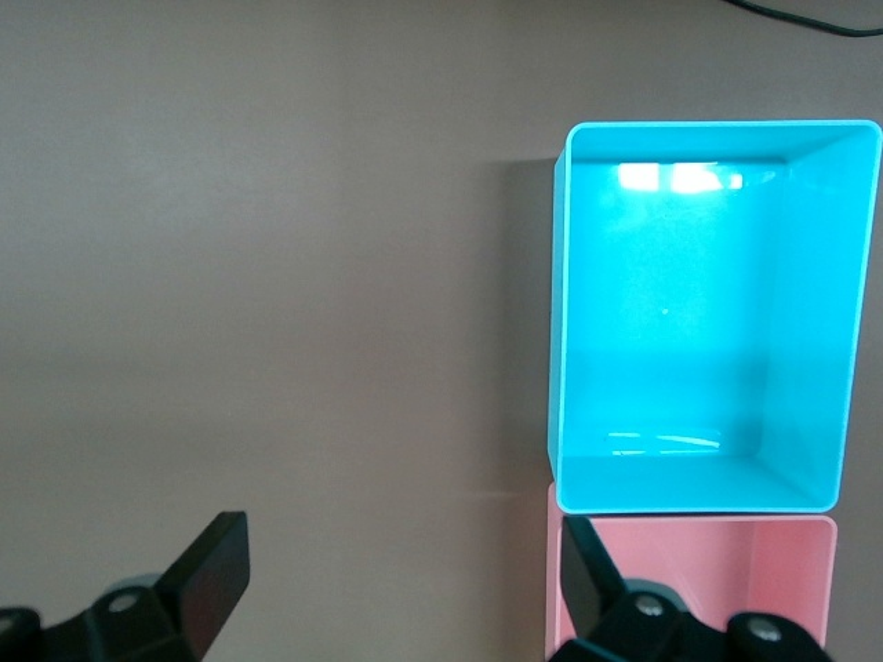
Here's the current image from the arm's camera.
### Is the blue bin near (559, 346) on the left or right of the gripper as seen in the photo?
right

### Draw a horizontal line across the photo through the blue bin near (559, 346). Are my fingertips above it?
no

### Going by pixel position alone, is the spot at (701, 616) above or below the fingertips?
below

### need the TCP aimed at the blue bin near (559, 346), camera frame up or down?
up

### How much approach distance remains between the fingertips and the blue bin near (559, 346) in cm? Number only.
28.5

